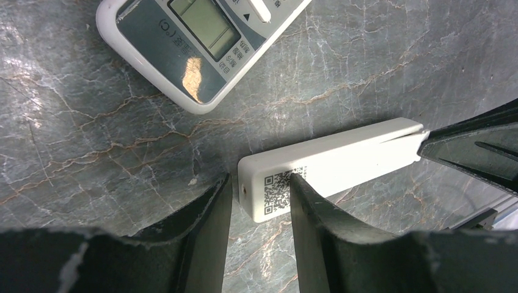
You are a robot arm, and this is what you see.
sideways move to the QR label located at (278, 192) ... Right: 1.0 cm
distance from camera to the QR label located at (278, 192) ... 14.8 cm
